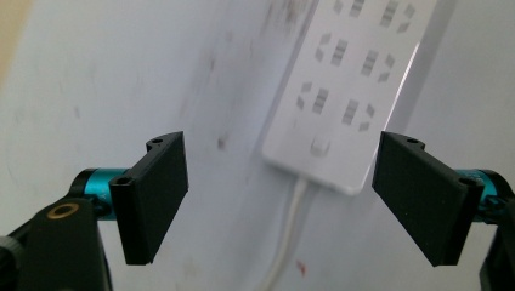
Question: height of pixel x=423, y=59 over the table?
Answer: 0 millimeters

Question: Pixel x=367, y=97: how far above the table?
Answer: 28 millimeters

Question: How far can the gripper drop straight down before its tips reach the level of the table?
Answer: 128 millimeters

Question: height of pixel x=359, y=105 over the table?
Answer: 28 millimeters

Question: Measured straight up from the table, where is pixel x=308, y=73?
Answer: 28 millimeters

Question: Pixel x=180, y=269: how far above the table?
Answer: 0 millimeters

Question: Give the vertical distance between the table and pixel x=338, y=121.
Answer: 28 millimeters

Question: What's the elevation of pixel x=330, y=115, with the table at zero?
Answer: 28 millimeters

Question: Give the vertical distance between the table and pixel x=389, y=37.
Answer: 29 millimeters

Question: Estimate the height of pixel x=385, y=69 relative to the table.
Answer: 28 millimeters

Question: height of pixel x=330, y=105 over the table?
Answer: 28 millimeters

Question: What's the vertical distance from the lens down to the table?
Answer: 242 millimeters

